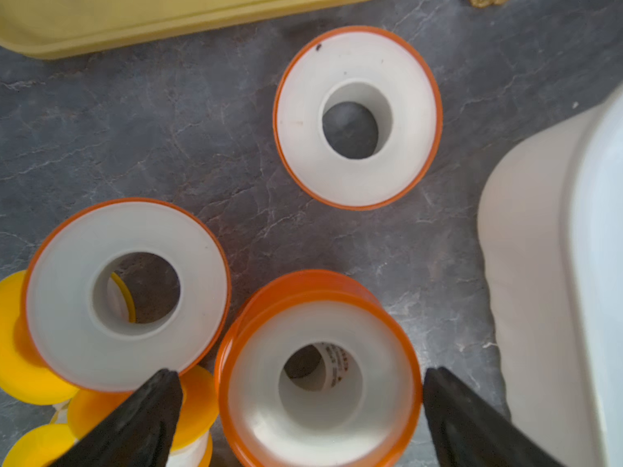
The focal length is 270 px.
(1) From the camera's viewpoint, would 'go right of the yellow spool at (45, 442)' be a good hint for finding the orange spool at (282, 423)?
Solution: yes
(2) Should a gripper that must stay clear of the yellow spool at (45, 442) avoid moving right from the orange spool at (282, 423), as seen by the camera?
Solution: no
